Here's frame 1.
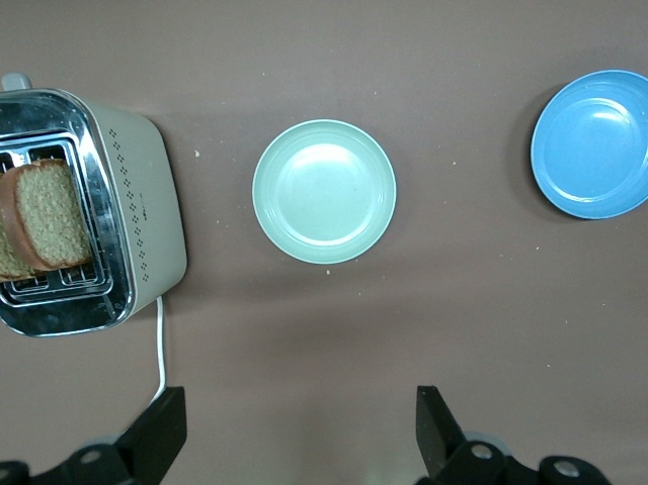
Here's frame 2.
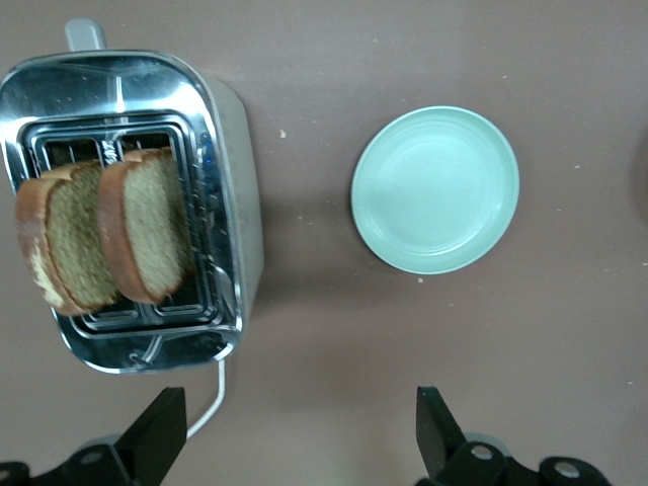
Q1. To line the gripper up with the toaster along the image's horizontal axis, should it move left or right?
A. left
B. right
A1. A.

